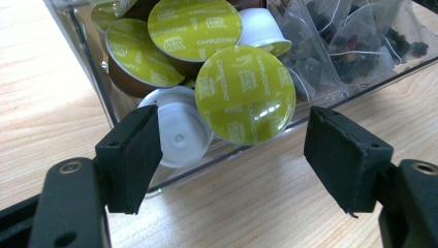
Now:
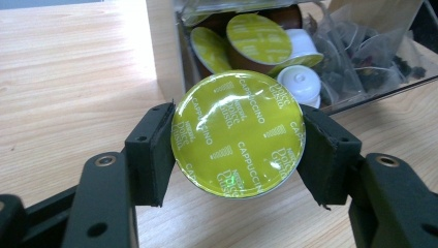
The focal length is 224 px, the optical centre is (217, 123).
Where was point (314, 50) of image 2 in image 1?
[280, 35]
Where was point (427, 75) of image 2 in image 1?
[429, 53]
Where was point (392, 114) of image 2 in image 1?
[387, 99]
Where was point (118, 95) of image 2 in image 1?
[62, 103]
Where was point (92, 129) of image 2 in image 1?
[28, 149]
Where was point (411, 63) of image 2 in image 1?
[410, 38]
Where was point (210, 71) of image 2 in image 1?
[134, 79]
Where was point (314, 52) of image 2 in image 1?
[280, 38]
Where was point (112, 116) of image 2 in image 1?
[53, 130]
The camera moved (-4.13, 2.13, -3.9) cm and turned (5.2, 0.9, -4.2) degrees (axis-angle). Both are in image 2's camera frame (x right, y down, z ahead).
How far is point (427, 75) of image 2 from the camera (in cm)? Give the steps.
Same point in image 1: (429, 53)
Lens distortion: small
Without the rotation = (429, 53) rotated by (-5.2, -0.9, 4.2) degrees = (422, 90)
Shift in y = 90 - 75 = 15 px
Pixels from centre = 90 - 123 = -33 px
Depth = (focal length · move down - pixels from centre · move ahead) / shift = (224 · 2.13 - (-33) · (-3.9)) / 15 = (477.12 - 128.7) / 15 = 348.42 / 15 = 23.2 cm
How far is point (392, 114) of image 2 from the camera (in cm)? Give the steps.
Same point in image 1: (387, 99)
Lens distortion: small
Without the rotation = (387, 99) rotated by (-5.2, -0.9, 4.2) degrees = (382, 132)
Shift in y = 132 - 114 = 18 px
Pixels from centre = 132 - 123 = 9 px
Depth = (focal length · move down - pixels from centre · move ahead) / shift = (224 · 2.13 - 9 · (-3.9)) / 18 = (477.12 - (-35.1)) / 18 = 512.22 / 18 = 28.5 cm
